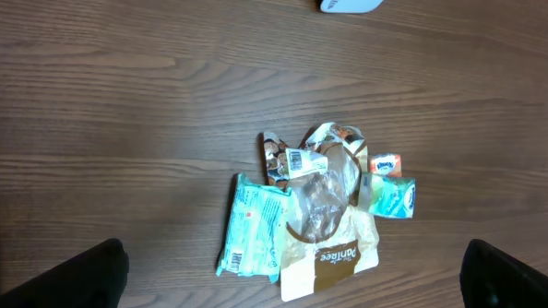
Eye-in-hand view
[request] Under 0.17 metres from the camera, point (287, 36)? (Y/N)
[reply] N
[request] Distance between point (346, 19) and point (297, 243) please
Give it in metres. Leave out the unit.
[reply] 0.318
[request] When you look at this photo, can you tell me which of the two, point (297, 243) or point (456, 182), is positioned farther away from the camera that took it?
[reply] point (456, 182)
